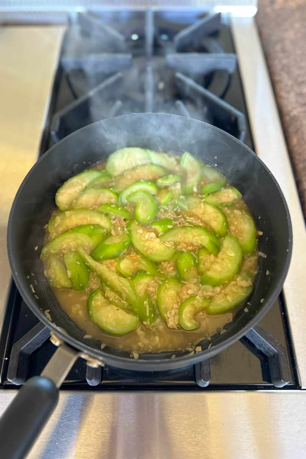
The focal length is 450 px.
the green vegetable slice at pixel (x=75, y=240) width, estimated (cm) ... 2.5
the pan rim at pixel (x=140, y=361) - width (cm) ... 24.8
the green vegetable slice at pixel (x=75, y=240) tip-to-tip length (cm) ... 8.0
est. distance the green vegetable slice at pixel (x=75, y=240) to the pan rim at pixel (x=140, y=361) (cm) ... 18.8
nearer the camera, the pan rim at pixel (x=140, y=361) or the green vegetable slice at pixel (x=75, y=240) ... pan rim
